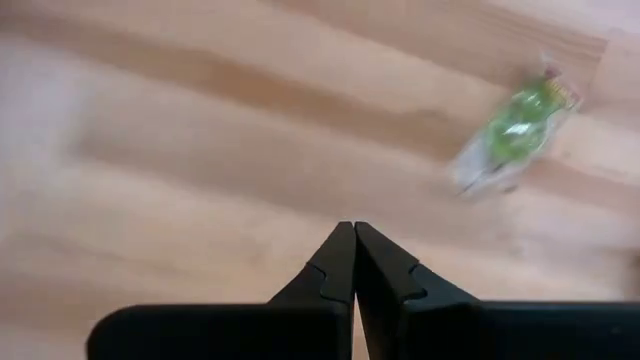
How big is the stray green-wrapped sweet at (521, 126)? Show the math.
Physical span: about 4.4 cm
Edge pixels: (491, 157), (553, 95)
Span in pixels = sqrt((553 - 491)^2 + (157 - 95)^2) = 88 px
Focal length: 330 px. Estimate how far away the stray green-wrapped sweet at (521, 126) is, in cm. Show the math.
Distance from the camera = focal length * physical span / span in pixels = 330 * 4.4 / 88 = 16.5 cm
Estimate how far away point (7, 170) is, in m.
0.136
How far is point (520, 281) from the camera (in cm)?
18.5
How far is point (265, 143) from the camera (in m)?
0.148
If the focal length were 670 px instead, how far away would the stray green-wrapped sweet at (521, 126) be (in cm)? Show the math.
Distance from the camera = focal length * physical span / span in pixels = 670 * 4.4 / 88 = 33.5 cm
